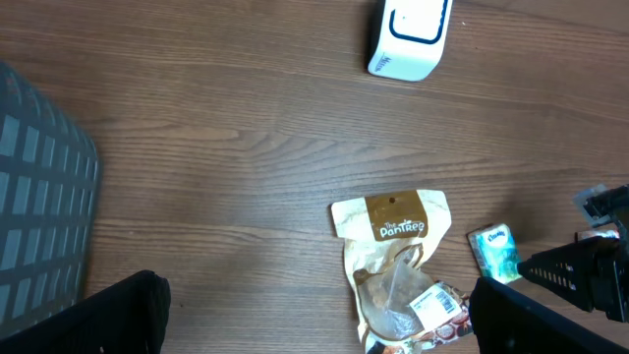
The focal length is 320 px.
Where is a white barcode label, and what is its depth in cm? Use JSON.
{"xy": [435, 308], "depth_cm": 36.7}
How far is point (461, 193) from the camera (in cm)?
46.4
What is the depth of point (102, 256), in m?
0.370
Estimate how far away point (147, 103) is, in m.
0.403
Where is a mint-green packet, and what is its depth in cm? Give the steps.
Pixel: (492, 242)
Endpoints: (478, 262), (516, 247)
Size in the image = sqrt((516 - 478)**2 + (262 - 247)**2) = 41 px
Physical size ~ 5.6 cm
Distance from the camera = focal length * physical size / size in the image = 320 * 5.6 / 41 = 43.7 cm
